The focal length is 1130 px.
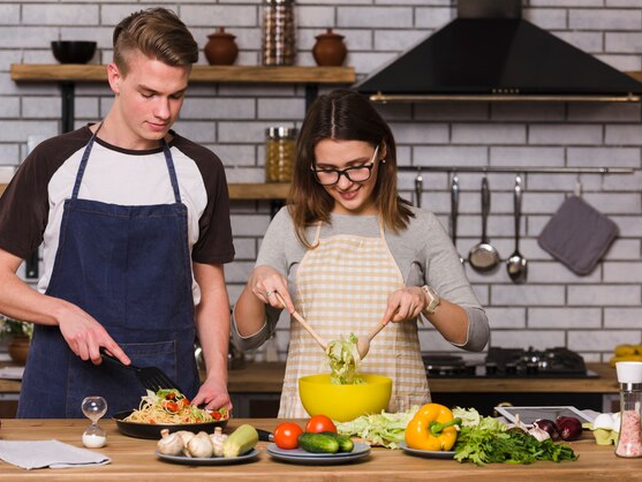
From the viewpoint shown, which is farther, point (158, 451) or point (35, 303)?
point (35, 303)

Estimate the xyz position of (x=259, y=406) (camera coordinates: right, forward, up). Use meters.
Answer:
(-0.24, 4.53, -0.66)

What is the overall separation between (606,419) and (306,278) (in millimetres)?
955

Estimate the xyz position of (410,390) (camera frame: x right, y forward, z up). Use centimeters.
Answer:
(25, 313, -41)

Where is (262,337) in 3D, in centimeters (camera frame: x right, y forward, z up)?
(-16, 307, -26)

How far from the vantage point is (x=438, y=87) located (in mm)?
4566

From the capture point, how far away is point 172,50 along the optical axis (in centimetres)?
282

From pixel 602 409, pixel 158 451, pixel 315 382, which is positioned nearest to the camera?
pixel 158 451

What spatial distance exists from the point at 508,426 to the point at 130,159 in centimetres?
124

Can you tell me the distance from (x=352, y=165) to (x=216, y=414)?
81 cm

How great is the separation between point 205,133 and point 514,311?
1.64m

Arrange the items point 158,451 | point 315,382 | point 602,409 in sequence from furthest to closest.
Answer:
point 602,409 → point 315,382 → point 158,451

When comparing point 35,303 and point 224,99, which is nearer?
point 35,303

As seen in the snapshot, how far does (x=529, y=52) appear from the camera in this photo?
472 cm

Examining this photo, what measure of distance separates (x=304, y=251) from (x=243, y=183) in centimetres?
182

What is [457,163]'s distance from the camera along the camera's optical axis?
17.0ft

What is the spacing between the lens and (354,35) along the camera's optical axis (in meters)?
5.15

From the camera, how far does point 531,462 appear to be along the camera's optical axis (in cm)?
232

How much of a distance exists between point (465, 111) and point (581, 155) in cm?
58

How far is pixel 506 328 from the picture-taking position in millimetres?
5209

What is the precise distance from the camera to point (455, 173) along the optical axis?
5188 mm

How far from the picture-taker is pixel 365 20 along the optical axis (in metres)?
5.16

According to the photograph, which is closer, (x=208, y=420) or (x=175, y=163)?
(x=208, y=420)
